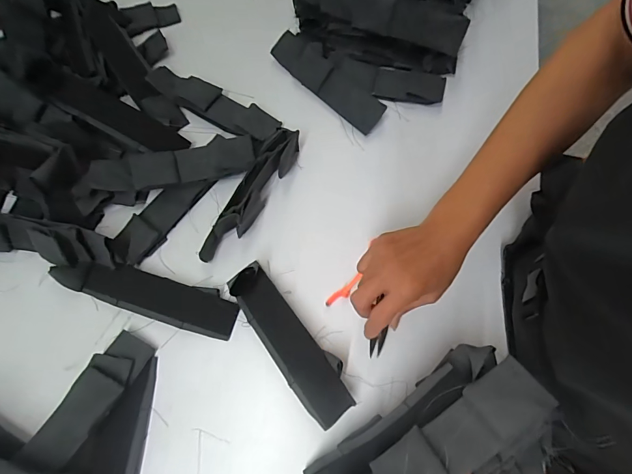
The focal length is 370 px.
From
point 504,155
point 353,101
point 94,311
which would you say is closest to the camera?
point 504,155

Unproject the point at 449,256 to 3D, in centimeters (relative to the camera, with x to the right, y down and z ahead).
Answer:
(11.8, 1.8, 32.5)

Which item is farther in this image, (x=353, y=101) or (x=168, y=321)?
(x=353, y=101)

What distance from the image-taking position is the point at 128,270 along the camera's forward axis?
438 millimetres

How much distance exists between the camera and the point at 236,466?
1.244 feet

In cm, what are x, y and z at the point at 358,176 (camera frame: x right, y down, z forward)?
(5.8, -8.2, 49.8)

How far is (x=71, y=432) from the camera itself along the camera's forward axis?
0.356 meters

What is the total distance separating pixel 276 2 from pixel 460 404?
64.0 cm

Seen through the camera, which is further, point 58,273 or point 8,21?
point 8,21

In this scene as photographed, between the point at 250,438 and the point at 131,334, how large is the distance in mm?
178

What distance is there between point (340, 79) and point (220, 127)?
0.586ft

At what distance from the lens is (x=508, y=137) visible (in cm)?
32.0

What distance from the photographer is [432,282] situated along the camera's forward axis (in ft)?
1.035

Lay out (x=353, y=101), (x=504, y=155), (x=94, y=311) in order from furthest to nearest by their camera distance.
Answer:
1. (x=353, y=101)
2. (x=94, y=311)
3. (x=504, y=155)

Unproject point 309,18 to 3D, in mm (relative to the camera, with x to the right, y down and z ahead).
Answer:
(-9, -317, 530)

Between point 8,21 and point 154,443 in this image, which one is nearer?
point 154,443

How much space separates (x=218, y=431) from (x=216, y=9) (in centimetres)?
62.9

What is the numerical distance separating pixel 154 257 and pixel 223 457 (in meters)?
0.243

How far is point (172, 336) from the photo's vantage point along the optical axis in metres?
0.417

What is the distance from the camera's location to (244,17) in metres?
0.620

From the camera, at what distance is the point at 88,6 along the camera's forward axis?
56.6 cm

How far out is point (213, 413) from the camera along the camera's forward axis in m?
0.397

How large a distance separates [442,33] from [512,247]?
28.4 centimetres
